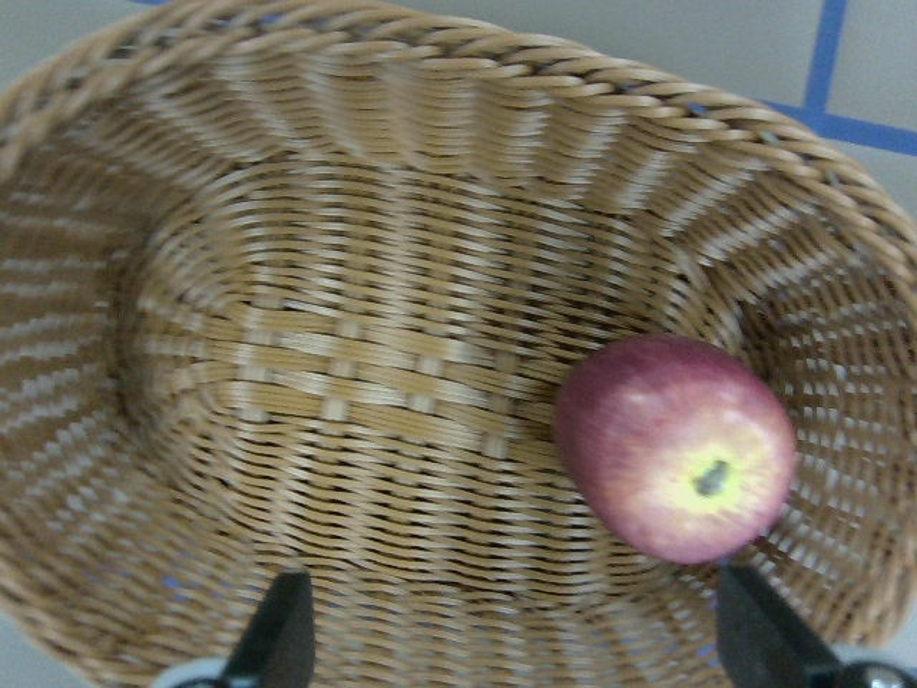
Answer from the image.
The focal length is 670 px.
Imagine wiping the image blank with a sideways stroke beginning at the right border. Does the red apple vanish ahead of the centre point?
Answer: Yes
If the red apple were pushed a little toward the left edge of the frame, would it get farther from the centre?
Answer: No
